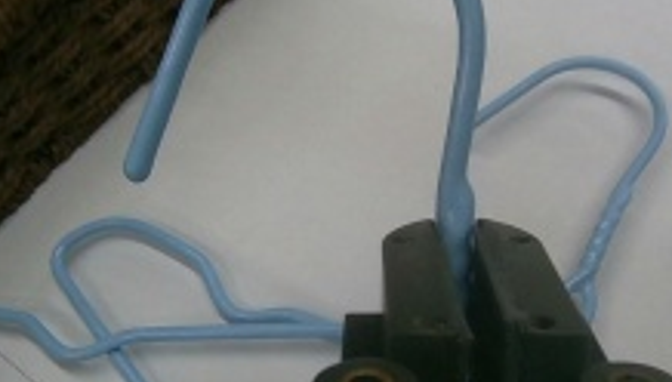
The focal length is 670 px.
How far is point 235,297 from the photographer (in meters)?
0.219

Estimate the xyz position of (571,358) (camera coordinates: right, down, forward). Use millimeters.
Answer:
(26, 18, 70)

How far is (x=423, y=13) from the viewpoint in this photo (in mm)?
268

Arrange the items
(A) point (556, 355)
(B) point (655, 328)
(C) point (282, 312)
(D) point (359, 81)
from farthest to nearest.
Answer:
(D) point (359, 81) → (C) point (282, 312) → (B) point (655, 328) → (A) point (556, 355)

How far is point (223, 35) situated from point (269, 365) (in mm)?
145

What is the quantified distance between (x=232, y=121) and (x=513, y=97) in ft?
0.342

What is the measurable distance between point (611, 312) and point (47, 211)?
0.656ft

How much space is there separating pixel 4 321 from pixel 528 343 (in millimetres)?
212

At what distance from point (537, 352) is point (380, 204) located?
156 millimetres

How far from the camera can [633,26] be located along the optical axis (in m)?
0.243

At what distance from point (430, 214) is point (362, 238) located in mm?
24

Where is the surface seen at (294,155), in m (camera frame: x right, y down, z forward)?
(-0.014, -0.012, 0.245)

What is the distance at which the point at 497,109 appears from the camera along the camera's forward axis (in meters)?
0.234

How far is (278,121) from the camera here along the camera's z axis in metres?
0.255

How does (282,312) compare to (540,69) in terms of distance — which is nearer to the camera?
(282,312)

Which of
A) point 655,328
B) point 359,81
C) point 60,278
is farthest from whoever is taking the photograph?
point 359,81

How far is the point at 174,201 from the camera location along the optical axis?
0.806 ft

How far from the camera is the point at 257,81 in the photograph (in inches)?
10.55

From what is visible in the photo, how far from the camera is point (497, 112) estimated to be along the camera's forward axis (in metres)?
0.235

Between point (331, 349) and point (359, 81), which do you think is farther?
point (359, 81)

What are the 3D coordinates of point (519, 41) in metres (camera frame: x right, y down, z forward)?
(0.069, -0.056, 0.250)

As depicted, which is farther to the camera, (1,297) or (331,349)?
(1,297)

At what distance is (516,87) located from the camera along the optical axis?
0.236 m
